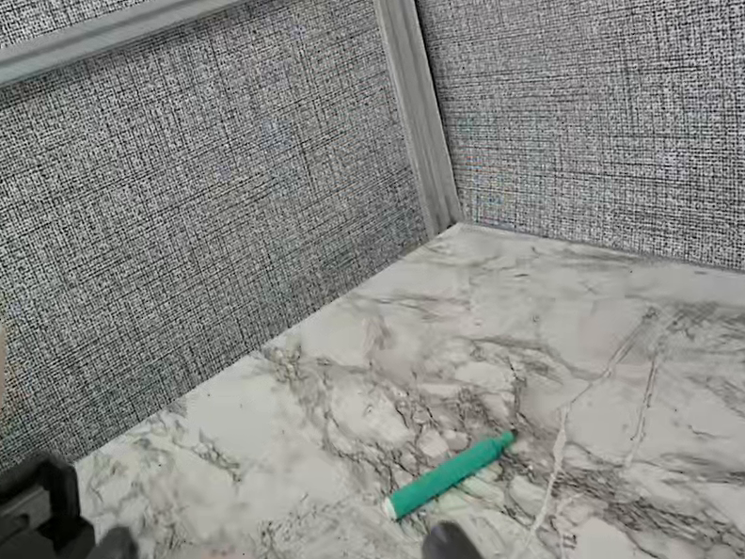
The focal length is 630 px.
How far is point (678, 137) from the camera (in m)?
0.656
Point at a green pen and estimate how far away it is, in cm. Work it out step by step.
Position in the image: (452, 473)
Edge pixels: (387, 512), (515, 433)
Apparent span = sqrt((515 - 387)^2 + (512 - 433)^2) = 150 px
True span: about 11.7 cm
Depth = focal length * true span / apparent span = 630 * 11.7 / 150 = 49.1 cm
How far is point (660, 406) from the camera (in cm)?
48.2
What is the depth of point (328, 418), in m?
0.598
